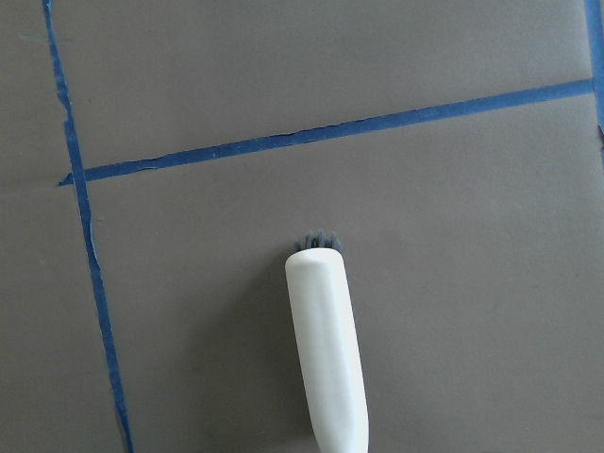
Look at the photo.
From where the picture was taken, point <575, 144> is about 12.4 inches away.
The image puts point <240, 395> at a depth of 14.0 inches.
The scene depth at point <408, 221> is 13.0 inches.
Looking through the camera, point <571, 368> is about 12.9 inches away.
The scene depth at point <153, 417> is 14.4 inches.
